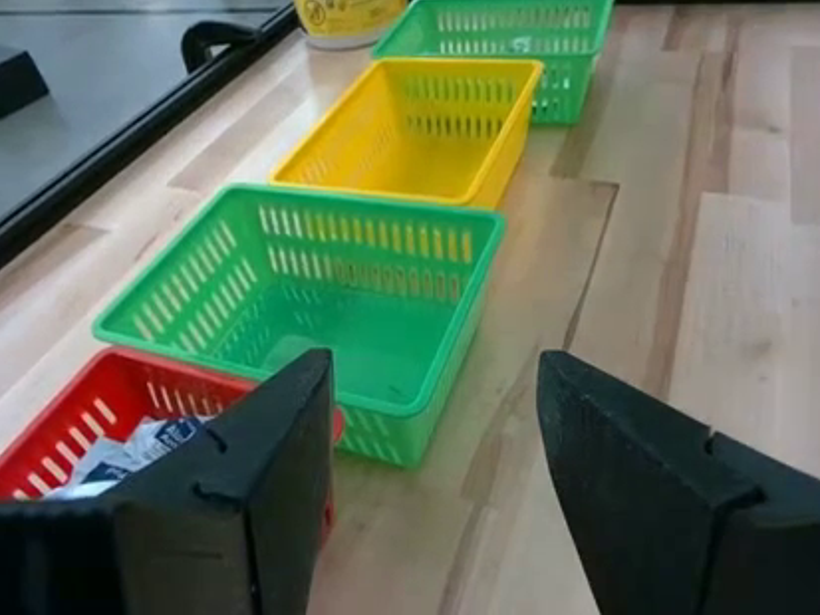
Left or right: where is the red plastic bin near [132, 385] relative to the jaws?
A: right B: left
B
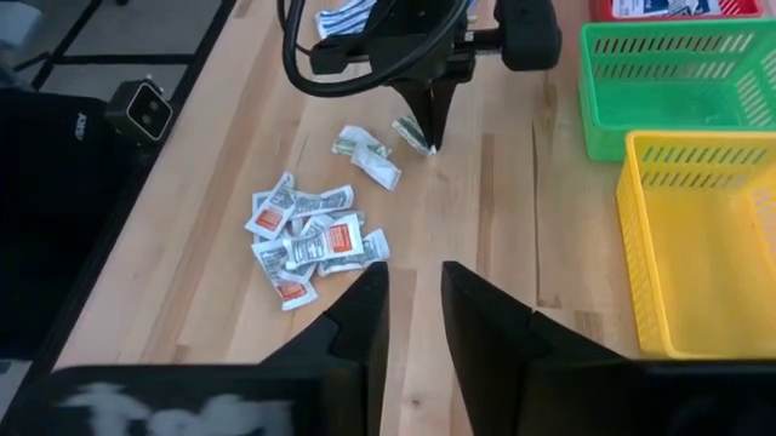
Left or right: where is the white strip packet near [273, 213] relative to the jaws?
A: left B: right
A
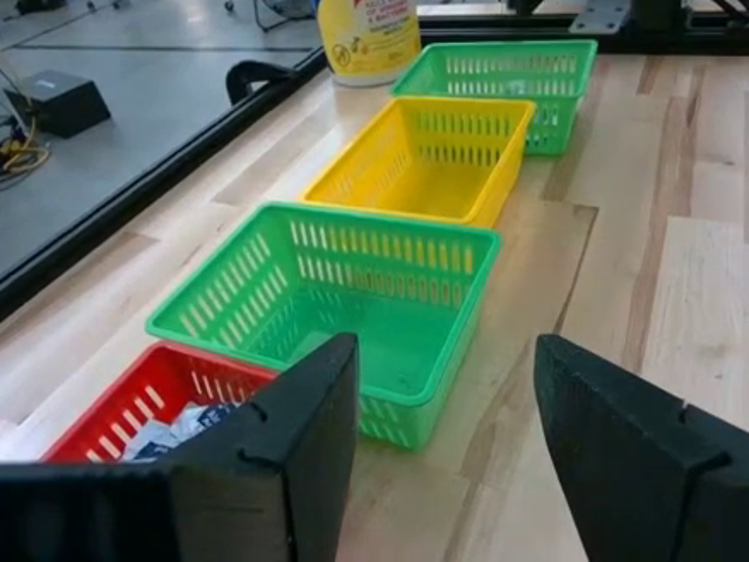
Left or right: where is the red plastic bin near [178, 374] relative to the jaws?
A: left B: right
A
